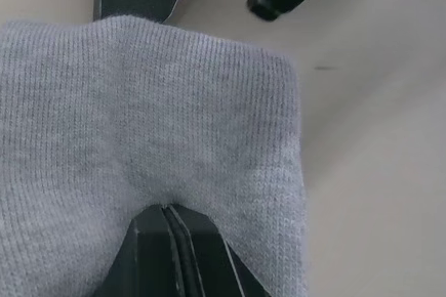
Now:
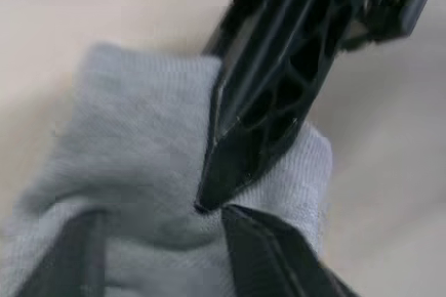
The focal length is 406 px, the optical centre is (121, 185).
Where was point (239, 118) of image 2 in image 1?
moved
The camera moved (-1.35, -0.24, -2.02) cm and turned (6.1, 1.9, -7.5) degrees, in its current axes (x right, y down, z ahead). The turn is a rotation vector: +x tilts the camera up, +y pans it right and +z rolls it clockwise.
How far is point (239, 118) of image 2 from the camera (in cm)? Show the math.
In image 1: it moved, so can't triangulate
Estimated depth ~ 10.0 cm
